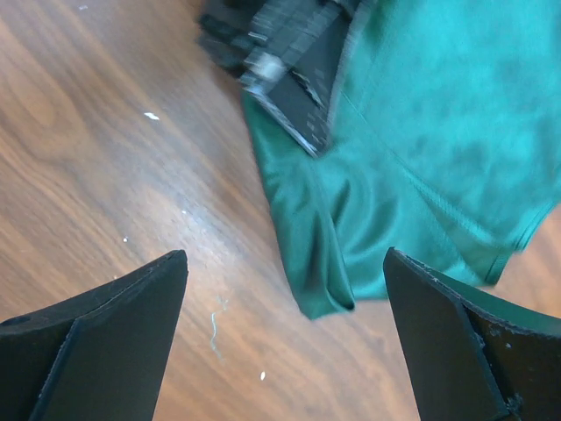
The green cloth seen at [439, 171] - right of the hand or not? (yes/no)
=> yes
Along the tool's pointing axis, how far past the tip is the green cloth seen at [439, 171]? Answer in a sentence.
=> The fingertips would come level with the green cloth seen at [439, 171] after a forward move of 10.4 cm.
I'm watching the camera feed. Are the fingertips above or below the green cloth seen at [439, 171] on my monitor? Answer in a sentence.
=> The fingertips appear below the green cloth seen at [439, 171] in the picture.
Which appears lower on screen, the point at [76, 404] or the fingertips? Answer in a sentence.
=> In the frame, the point at [76, 404] appears lower than the fingertips.
